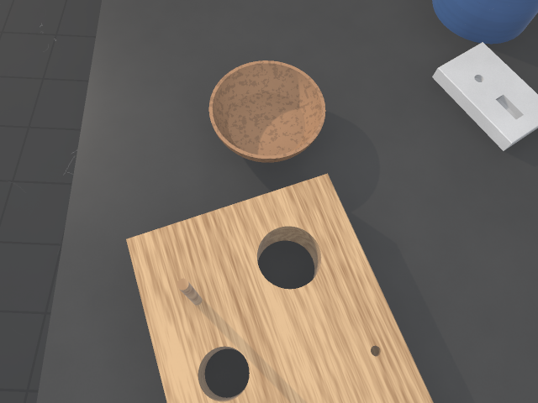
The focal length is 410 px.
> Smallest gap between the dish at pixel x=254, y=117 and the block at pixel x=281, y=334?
1.9 cm
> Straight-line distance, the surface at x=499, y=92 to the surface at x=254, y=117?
16.6 cm
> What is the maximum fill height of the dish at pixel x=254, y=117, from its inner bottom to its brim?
1.9 cm
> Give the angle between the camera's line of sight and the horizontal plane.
68°
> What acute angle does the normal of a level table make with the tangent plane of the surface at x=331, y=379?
90°
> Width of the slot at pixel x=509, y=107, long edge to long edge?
0.7 cm
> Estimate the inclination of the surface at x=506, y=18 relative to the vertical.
0°
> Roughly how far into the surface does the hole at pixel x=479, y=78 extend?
0.3 cm
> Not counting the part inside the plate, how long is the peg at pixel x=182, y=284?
4.3 cm
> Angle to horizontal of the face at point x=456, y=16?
90°
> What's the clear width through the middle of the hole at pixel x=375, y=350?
0.5 cm
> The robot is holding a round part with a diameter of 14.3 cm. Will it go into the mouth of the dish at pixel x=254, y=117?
no
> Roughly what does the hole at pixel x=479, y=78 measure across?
0.6 cm
